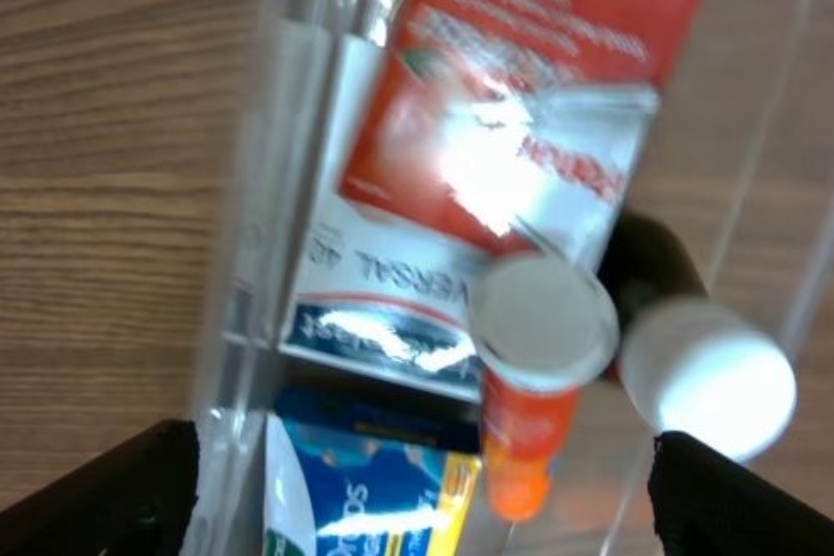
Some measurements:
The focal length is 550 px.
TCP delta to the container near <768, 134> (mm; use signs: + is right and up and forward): [135, 22, 141]
